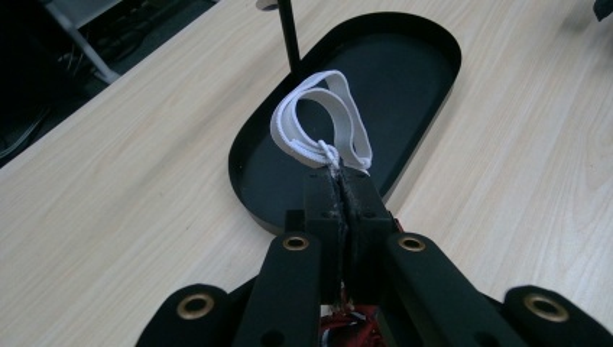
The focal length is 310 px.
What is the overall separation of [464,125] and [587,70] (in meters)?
0.152

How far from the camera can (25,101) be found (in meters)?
1.296

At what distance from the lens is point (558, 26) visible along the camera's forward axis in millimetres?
369

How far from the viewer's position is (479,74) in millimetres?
346

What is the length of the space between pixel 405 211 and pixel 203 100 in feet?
0.881

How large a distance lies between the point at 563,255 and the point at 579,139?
120mm

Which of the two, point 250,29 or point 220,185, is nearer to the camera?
point 220,185

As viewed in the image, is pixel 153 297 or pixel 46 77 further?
pixel 46 77

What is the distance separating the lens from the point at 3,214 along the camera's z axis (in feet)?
1.090

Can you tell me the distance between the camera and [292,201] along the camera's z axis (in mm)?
292

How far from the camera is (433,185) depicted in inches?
11.13

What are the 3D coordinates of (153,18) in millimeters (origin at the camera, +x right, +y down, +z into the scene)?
(-860, -877, 1754)

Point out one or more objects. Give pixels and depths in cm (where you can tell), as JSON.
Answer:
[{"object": "thin post", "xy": [289, 32], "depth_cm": 28.2}, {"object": "red bow", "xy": [347, 333]}]

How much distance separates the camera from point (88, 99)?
4.440 ft

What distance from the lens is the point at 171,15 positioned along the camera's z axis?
5.740 ft

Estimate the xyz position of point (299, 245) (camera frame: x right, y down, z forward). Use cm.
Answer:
(-0.2, 1.7, 7.3)

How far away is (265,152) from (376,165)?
0.113 m

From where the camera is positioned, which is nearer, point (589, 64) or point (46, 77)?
point (589, 64)
